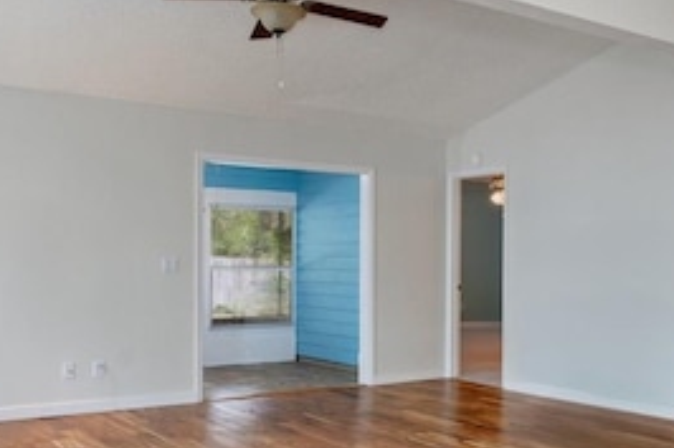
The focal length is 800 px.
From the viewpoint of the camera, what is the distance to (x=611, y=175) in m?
6.60

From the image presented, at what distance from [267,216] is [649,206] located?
5096 mm

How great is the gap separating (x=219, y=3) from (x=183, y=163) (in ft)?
6.17

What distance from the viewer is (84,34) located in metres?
5.68

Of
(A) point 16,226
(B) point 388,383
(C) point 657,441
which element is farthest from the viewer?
(B) point 388,383

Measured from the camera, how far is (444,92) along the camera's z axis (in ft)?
23.7

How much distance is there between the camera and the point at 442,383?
25.9 feet

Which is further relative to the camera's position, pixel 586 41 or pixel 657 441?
pixel 586 41

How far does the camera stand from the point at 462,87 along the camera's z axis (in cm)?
715

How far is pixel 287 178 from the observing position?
10150 millimetres

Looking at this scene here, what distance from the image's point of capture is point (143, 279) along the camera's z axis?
6.77 meters

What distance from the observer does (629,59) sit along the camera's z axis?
6476mm

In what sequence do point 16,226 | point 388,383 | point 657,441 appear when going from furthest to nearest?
point 388,383 → point 16,226 → point 657,441

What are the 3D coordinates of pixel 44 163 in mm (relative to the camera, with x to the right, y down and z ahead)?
(-2172, -426, 6430)

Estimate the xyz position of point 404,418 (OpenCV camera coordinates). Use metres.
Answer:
(0.53, 1.53, 6.12)

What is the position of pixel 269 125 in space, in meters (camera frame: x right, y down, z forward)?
(-0.57, -0.85, 7.38)

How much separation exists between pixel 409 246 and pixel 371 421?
8.06 ft

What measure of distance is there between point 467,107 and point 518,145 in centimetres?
60

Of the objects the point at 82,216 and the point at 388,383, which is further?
the point at 388,383

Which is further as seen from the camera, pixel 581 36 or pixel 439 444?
pixel 581 36

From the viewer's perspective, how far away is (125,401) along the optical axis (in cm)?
663

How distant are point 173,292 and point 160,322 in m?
0.27

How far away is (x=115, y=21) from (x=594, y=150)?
152 inches
